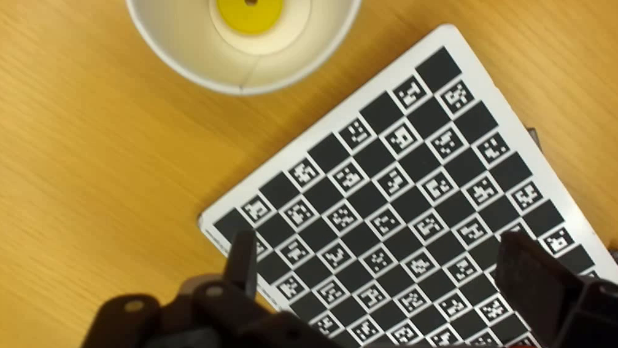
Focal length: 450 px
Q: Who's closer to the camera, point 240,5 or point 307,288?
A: Point 240,5
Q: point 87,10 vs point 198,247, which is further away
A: Point 198,247
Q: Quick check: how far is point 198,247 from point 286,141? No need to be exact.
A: Approximately 10 centimeters
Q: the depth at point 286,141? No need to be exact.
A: Approximately 29 centimeters
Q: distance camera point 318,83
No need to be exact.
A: Approximately 28 centimeters
